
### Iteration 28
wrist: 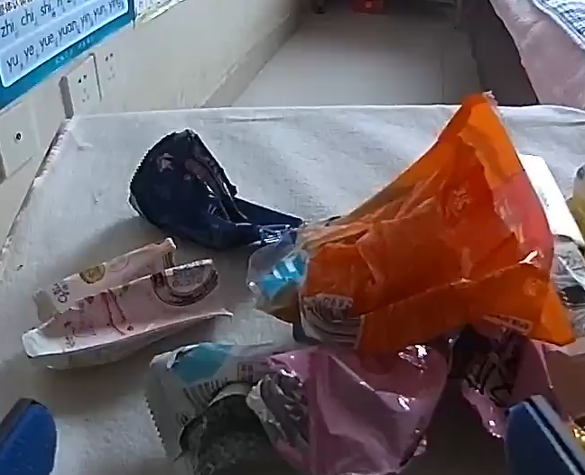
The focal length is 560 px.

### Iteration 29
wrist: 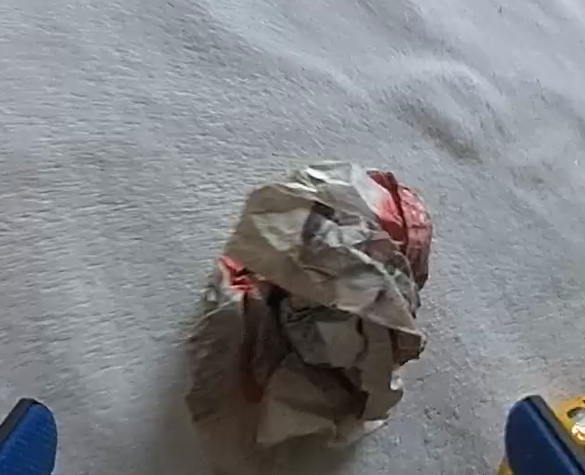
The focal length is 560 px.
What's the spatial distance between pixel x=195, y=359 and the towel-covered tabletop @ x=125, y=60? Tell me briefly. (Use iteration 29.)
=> Around 139 millimetres, point to point.
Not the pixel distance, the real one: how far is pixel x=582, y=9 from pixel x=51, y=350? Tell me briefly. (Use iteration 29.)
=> About 373 millimetres, straight-line.
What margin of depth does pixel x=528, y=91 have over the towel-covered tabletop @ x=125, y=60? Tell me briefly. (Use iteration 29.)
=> Something like 46 millimetres.
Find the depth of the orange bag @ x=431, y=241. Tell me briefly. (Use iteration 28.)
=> Somewhere near 210 millimetres.
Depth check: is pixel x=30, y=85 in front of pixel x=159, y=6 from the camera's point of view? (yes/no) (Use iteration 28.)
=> Yes
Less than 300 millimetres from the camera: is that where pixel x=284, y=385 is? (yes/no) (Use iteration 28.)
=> Yes
